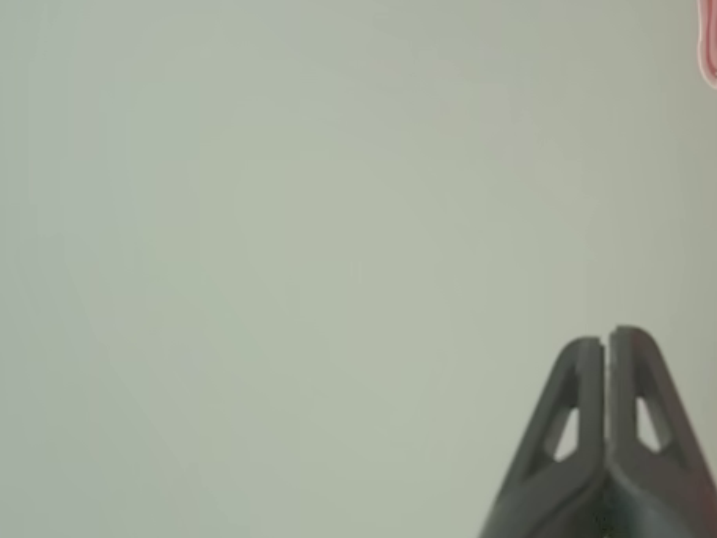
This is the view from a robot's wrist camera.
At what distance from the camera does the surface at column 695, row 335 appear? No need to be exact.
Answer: 0.84 m
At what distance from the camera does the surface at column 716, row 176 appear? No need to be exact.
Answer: 0.74 m
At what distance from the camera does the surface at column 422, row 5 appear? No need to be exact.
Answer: 0.73 m
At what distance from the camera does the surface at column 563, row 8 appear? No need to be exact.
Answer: 0.71 m
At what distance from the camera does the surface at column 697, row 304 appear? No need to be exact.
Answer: 0.82 m
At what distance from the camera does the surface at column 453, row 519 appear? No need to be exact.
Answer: 0.99 m
